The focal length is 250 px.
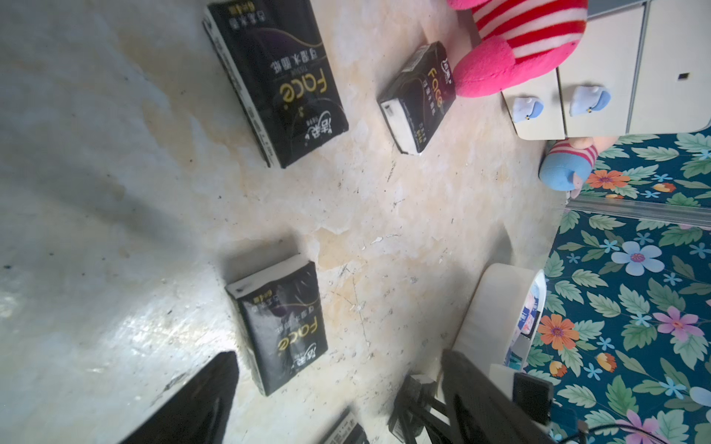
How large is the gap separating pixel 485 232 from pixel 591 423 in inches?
26.37

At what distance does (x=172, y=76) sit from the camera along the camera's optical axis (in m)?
0.104

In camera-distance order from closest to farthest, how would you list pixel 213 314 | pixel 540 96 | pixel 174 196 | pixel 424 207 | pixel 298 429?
pixel 174 196
pixel 213 314
pixel 298 429
pixel 424 207
pixel 540 96

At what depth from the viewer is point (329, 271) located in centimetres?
18.1

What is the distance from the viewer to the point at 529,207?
49.0 cm

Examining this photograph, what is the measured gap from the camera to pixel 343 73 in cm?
15.6

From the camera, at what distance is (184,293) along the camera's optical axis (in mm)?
122

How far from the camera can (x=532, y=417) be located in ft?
0.681

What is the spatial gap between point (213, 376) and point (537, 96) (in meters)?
0.380

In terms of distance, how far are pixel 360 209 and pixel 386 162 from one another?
42 mm

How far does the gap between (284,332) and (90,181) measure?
4.08 inches

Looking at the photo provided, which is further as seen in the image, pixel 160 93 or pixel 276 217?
pixel 276 217

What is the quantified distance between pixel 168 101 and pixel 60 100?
0.103 feet

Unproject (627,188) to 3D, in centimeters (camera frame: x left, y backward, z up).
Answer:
(-75.2, -65.9, 8.7)

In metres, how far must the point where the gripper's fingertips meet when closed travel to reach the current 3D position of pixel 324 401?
0.142

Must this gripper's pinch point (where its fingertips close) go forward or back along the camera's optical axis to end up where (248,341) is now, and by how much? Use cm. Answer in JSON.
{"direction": "forward", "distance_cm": 3.3}

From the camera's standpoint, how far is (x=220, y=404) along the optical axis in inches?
3.28

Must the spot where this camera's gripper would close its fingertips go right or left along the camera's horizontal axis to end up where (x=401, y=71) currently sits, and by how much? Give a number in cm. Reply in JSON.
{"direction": "right", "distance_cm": 4.3}

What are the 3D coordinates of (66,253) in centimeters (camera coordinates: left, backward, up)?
(10.5, -9.4, -1.1)

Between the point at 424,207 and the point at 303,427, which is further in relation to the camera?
the point at 424,207

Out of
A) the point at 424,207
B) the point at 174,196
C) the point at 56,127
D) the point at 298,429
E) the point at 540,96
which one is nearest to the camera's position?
the point at 56,127

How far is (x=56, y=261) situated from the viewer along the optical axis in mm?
92

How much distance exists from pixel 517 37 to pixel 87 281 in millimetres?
269

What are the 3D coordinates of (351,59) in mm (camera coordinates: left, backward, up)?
(-4, -158, 98)

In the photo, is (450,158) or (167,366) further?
(450,158)

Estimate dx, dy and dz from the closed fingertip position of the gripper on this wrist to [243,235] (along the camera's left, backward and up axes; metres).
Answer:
(0.056, -0.040, 0.044)

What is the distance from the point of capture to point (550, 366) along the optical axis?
2.297 ft
